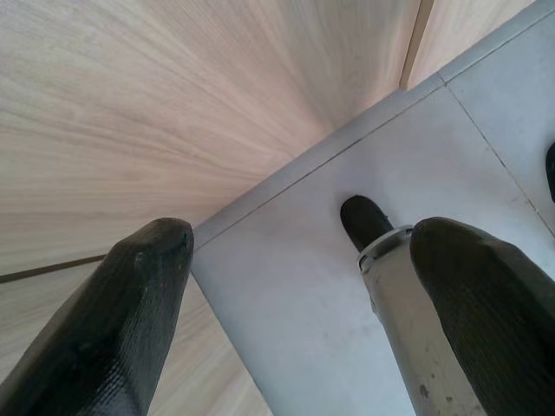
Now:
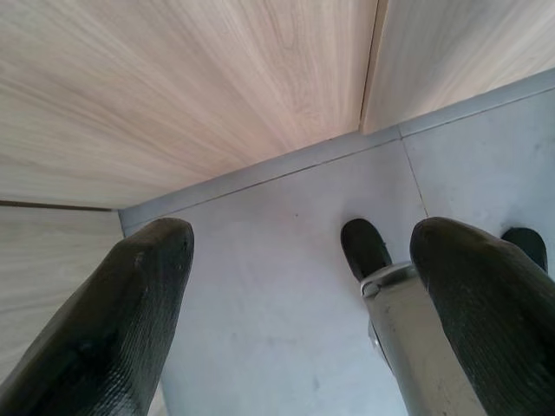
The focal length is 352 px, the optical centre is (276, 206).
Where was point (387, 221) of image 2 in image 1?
[454, 174]
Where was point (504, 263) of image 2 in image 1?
on the gripper
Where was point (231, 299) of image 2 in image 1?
[312, 298]
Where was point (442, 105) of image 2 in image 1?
[484, 34]
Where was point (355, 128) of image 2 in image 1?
[396, 88]
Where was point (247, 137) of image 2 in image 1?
[296, 126]
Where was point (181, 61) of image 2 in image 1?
[241, 53]
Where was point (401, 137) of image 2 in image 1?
[445, 83]
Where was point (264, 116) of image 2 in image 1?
[315, 97]
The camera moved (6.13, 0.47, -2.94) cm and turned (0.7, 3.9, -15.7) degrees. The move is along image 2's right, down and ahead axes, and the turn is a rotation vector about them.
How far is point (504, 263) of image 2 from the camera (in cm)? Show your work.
Match in image 1: it moves with the camera, so can't triangulate
Depth by eye ≈ 6.7 cm
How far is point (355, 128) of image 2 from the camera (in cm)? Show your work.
Match in image 1: (396, 88)
Lens distortion: small
Corrected for the turn = (396, 88) rotated by (-0.7, -3.9, 15.7) degrees = (396, 128)
Parallax in x = 396 − 355 = 41 px
Pixels from centre = 396 − 276 = 120 px
Depth = (focal length × move right − pixels from centre × move ahead) ÷ parallax = (352 × 6.13 − 120 × (-2.94)) ÷ 41 = (2157.76 − (-352.8)) ÷ 41 = 2510.56 ÷ 41 = 61.2 cm
